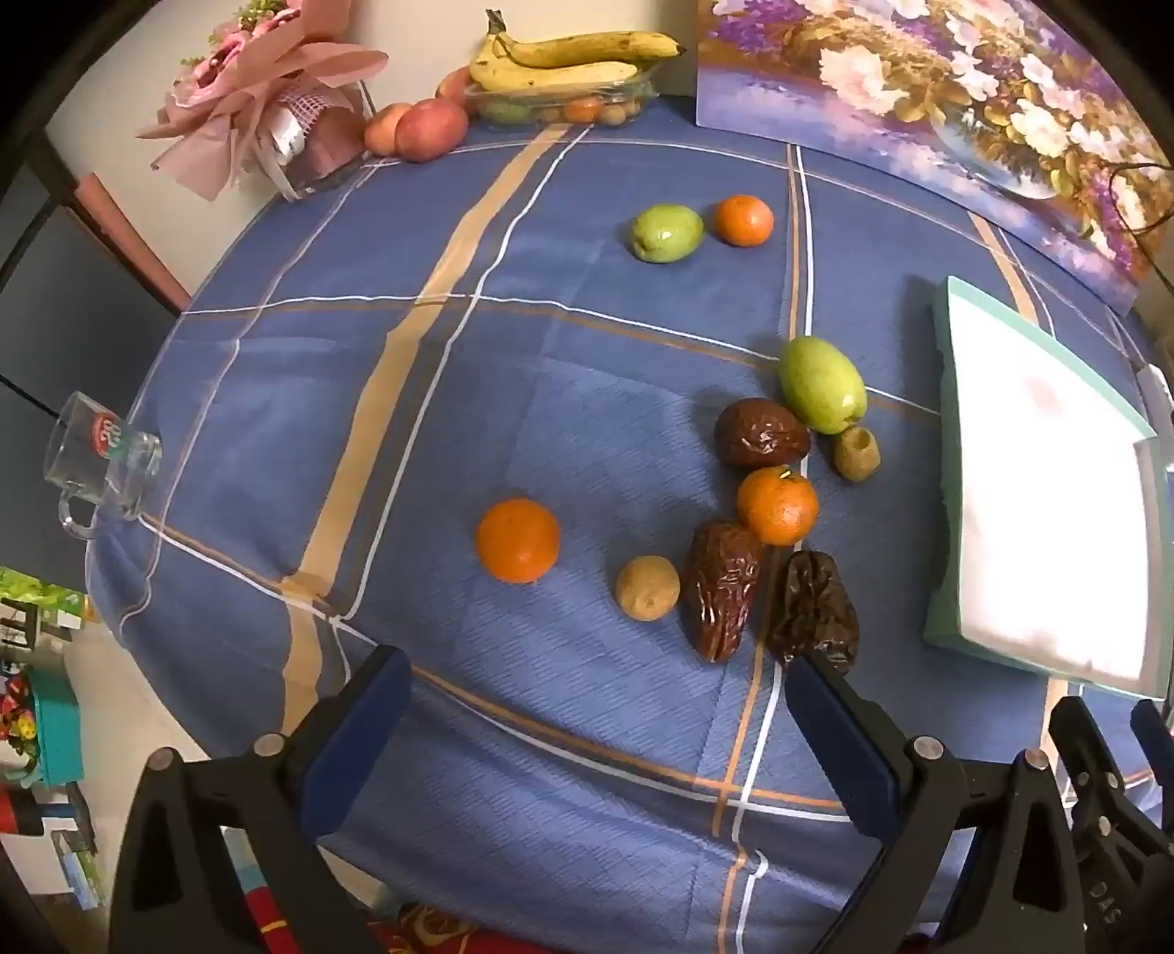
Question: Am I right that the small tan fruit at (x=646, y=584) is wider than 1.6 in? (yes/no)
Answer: No

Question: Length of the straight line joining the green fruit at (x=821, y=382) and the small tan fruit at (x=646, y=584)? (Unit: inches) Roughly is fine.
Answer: Roughly 5 in

